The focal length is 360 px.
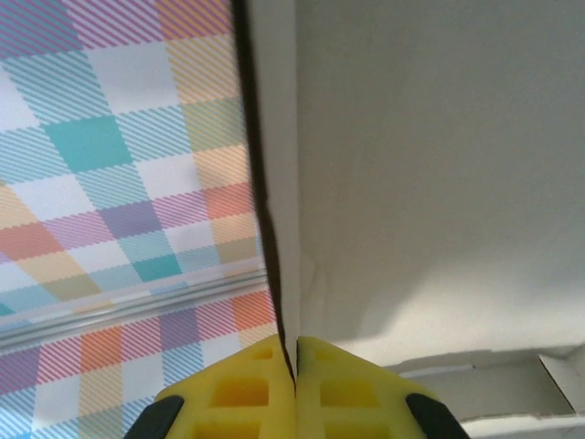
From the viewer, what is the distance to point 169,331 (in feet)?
2.743

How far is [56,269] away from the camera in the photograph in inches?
26.83

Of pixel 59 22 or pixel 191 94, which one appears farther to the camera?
pixel 191 94

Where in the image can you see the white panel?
(430, 183)

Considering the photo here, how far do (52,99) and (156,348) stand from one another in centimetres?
58.0

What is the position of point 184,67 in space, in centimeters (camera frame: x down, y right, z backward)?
(-19.2, -13.0, -44.7)

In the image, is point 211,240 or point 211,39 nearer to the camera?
point 211,39

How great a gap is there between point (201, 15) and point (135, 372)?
71.8 cm

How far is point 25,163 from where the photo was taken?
0.490m

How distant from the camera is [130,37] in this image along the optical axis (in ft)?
1.322

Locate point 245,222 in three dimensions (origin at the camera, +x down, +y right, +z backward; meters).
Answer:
(0.004, -0.087, -0.732)

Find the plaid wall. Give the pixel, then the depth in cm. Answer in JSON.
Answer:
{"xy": [119, 183], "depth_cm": 56.4}

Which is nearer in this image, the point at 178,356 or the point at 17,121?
the point at 17,121

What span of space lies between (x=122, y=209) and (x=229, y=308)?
379 millimetres

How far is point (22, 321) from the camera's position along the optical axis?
2.578 ft

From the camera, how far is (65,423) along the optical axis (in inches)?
28.30

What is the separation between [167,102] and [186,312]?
1.802 feet

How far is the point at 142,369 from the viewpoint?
78.4cm

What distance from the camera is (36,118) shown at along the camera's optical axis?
17.57 inches
